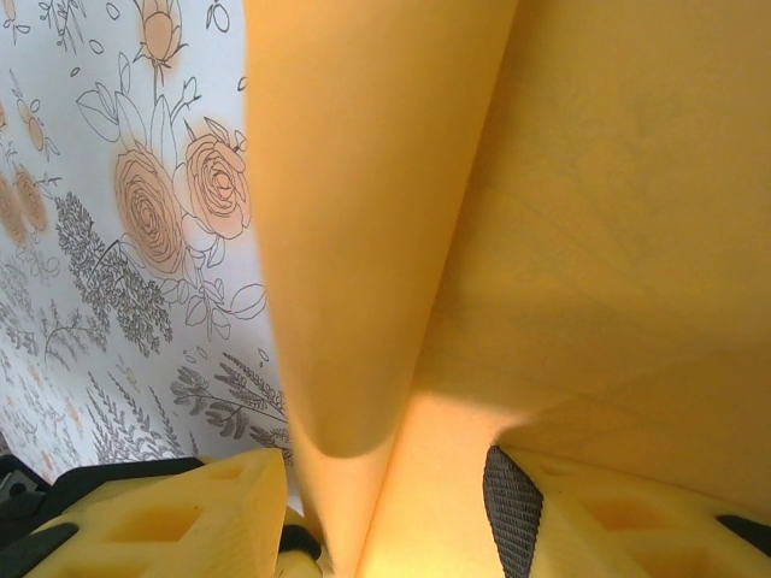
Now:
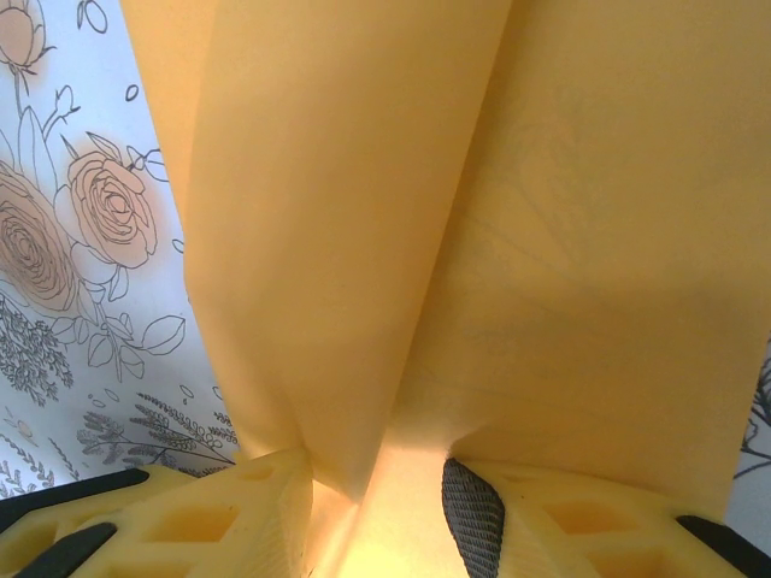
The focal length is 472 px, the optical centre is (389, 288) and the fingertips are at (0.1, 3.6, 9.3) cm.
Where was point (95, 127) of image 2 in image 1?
[211, 112]
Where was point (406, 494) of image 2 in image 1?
[449, 474]
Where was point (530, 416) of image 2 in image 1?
[579, 409]
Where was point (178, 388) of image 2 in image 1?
[257, 351]
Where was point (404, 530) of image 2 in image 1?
[447, 508]
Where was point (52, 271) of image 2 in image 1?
[165, 238]
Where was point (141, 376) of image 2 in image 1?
[227, 337]
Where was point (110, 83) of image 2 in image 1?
[226, 75]
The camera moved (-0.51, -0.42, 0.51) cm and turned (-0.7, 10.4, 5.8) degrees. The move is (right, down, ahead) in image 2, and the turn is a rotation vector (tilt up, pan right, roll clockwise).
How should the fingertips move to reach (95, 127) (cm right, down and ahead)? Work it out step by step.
Match in image 1: (211, 112)
Lens distortion: small, but there's too little parallax to triangulate reliably
Depth ~ 9.4 cm
Right of the camera = (x - centre x) * depth / focal length = (95 - 389) * 9.4 / 472 = -5.9 cm
Down from the camera = (y - centre y) * depth / focal length = (127 - 288) * 9.4 / 472 = -3.2 cm
From the fingertips = (right, down, depth) - fingertips = (-5.9, -3.2, 9.4) - (0.1, 3.6, 9.3) = (-6.0, -6.8, 0.1) cm
If I closed now, would that point be between the fingertips? no
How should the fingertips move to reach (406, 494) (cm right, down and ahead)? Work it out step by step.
Match in image 1: (449, 474)
Lens distortion: small
Without the rotation = (449, 474) rotated by (0.7, -10.4, -5.8) degrees = (381, 463)
Parallax in y = 463 - 494 = -31 px
Pixels from centre = 463 - 288 = 175 px
Depth = (focal length * move down - pixels from centre * move ahead) / parallax = (472 * (-0.42) - 175 * 0.51) / (-31) = (-198.24 - 89.25) / (-31) = -287.49 / (-31) = 9.3 cm
Right of the camera = (x - centre x) * depth / focal length = (406 - 389) * 9.3 / 472 = 0.3 cm
Down from the camera = (y - centre y) * depth / focal length = (494 - 288) * 9.3 / 472 = 4.1 cm
From the fingertips = (right, down, depth) - fingertips = (0.3, 4.1, 9.3) - (0.1, 3.6, 9.3) = (0.2, 0.5, 0.0) cm
If I closed now, would that point be between the fingertips? yes
